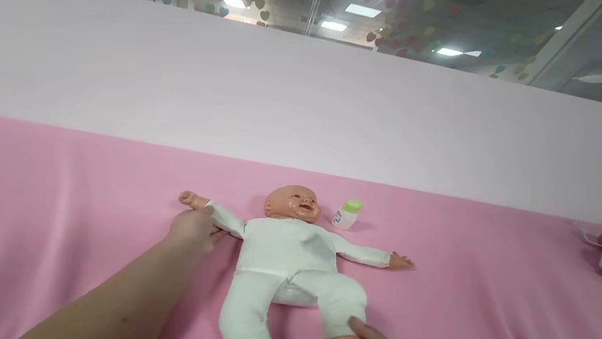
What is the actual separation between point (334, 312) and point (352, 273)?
8.04 inches

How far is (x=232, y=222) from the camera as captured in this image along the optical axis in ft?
1.452

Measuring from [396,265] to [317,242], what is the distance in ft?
0.629

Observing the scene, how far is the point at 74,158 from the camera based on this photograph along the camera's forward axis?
60.6cm

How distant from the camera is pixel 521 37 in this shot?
222.3cm

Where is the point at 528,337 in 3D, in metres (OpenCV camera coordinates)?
(0.375, 0.370, 0.402)

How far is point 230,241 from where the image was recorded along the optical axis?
429mm

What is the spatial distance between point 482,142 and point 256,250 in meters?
1.059

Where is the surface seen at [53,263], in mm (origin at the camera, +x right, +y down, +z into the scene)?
(-369, 183, 306)

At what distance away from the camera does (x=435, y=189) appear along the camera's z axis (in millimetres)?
1174

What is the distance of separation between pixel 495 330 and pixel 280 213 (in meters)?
0.430

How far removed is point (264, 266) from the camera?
0.338m

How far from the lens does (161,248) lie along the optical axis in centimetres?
28.0

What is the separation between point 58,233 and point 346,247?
0.511m

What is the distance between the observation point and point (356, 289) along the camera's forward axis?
0.275 meters

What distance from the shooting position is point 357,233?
1.911 ft

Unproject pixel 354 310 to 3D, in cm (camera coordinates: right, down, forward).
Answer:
(6.1, 21.1, 25.9)

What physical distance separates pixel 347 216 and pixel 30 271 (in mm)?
574
